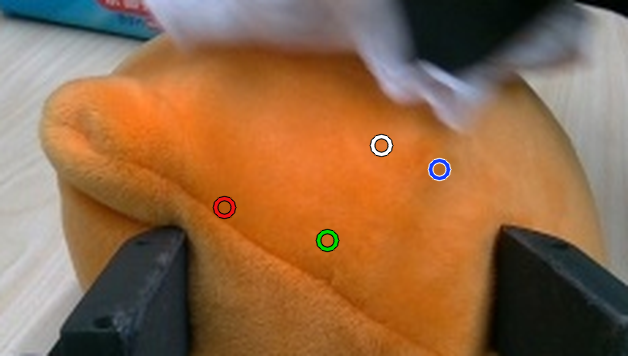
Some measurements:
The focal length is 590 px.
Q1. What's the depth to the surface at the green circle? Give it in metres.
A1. Around 0.092m

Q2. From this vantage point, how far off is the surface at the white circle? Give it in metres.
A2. Around 0.090m

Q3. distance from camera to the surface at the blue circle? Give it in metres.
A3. Around 0.091m

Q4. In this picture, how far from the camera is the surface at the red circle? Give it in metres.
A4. Around 0.087m

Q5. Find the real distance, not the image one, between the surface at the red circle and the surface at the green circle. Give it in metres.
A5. Around 0.017m

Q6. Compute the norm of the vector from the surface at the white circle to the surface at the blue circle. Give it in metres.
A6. Around 0.010m

